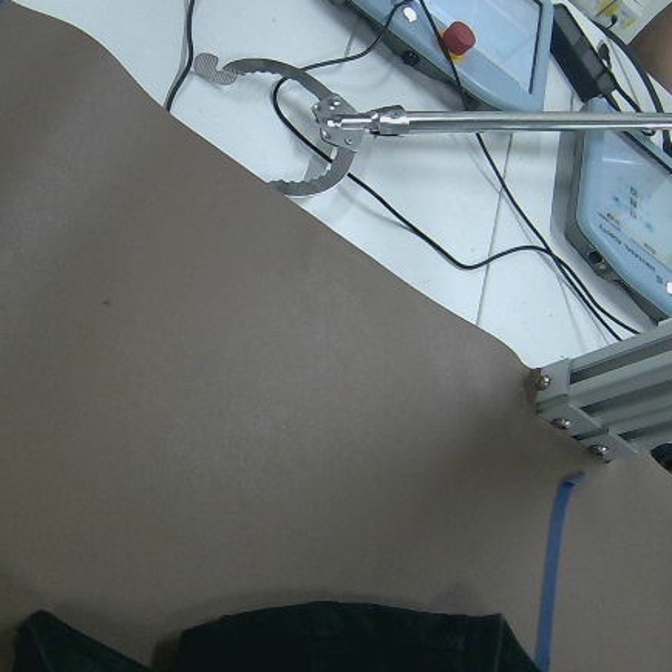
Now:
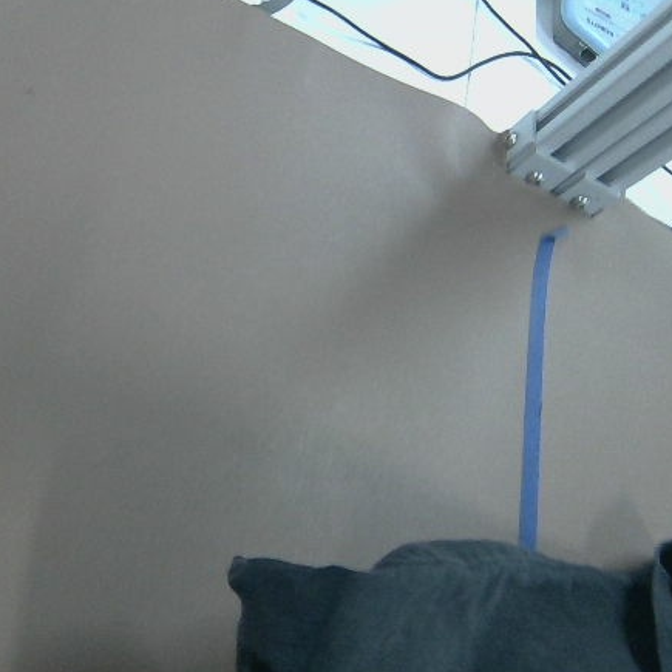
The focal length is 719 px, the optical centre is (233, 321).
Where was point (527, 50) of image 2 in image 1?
[541, 245]
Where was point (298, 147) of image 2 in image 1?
[350, 374]
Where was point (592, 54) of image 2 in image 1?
[599, 257]
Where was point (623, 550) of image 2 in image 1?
out of view
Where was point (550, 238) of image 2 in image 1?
[569, 483]
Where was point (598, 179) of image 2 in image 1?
[620, 436]
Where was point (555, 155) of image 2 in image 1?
[585, 409]
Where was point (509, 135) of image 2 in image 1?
[541, 376]
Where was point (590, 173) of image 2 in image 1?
[614, 430]
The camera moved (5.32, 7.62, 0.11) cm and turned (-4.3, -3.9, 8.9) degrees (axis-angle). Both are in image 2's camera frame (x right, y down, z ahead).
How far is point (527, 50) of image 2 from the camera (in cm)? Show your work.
In image 1: (541, 245)
Lens distortion: small
Corrected for the turn = (541, 245) rotated by (4.3, 3.9, -8.9) degrees = (585, 134)
Parallax in y = 134 - 50 = 84 px
Pixels from centre = 134 - 321 = -187 px
Depth = (focal length * move down - pixels from centre * move ahead) / parallax = (719 * 7.62 - (-187) * 0.11) / 84 = (5478.78 - (-20.57)) / 84 = 5499.35 / 84 = 65.5 cm
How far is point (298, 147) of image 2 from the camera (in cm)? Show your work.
In image 1: (350, 374)
Lens distortion: small
Corrected for the turn = (350, 374) rotated by (4.3, 3.9, -8.9) degrees = (403, 298)
Parallax in y = 298 - 147 = 151 px
Pixels from centre = 298 - 321 = -23 px
Depth = (focal length * move down - pixels from centre * move ahead) / parallax = (719 * 7.62 - (-23) * 0.11) / 151 = (5478.78 - (-2.53)) / 151 = 5481.31 / 151 = 36.3 cm
